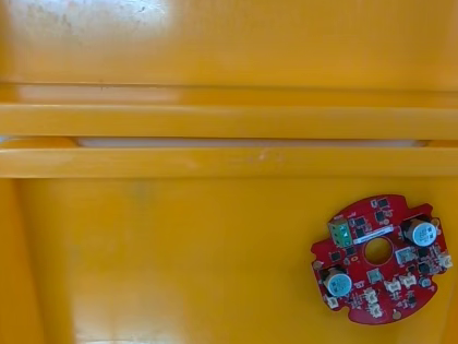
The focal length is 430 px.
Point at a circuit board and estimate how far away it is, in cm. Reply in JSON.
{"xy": [414, 248], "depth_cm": 29.0}
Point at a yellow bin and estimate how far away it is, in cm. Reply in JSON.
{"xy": [196, 299], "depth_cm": 30.6}
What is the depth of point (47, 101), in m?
0.206
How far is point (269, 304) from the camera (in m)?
0.311
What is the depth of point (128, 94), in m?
0.249
